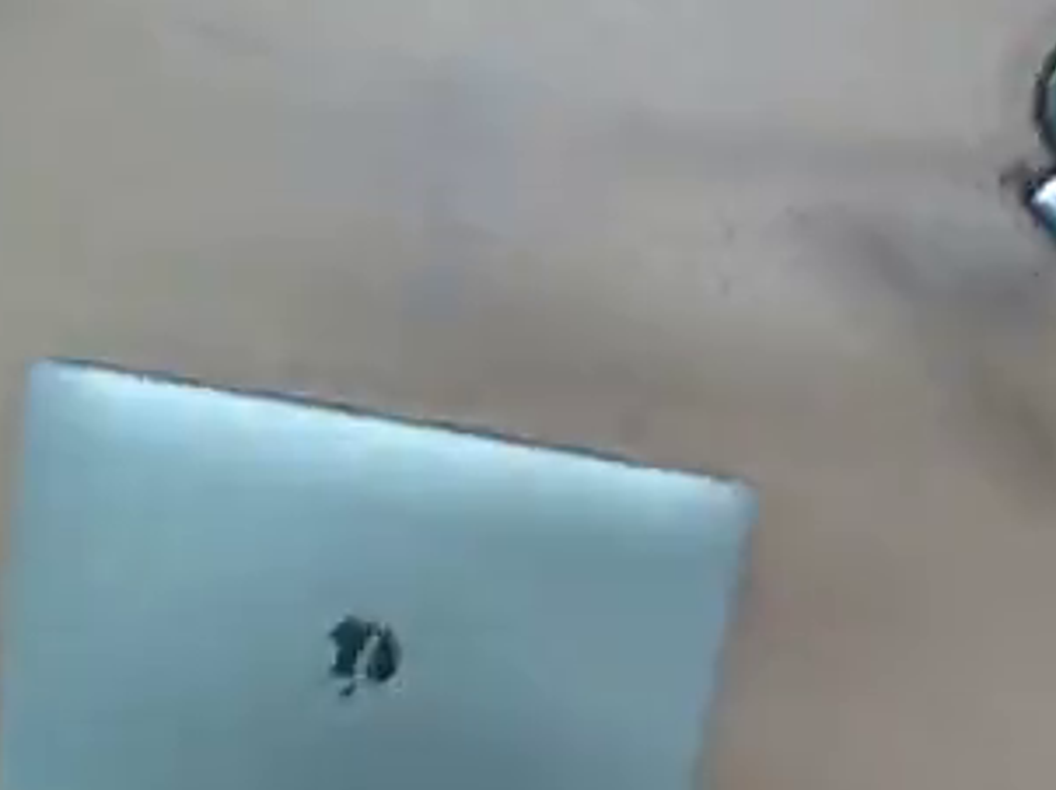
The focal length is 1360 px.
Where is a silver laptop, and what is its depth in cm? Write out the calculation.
Location: (428, 648)
Endpoints: (6, 588), (706, 707)
Size in pixels = sqrt((706 - 6)^2 + (707 - 588)^2) = 710 px
Actual size: about 30.6 cm
Distance from the camera = focal length * actual size / size in pixels = 1360 * 30.6 / 710 = 58.6 cm
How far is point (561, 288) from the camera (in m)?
0.569
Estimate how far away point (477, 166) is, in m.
0.556
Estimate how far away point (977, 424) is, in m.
0.592
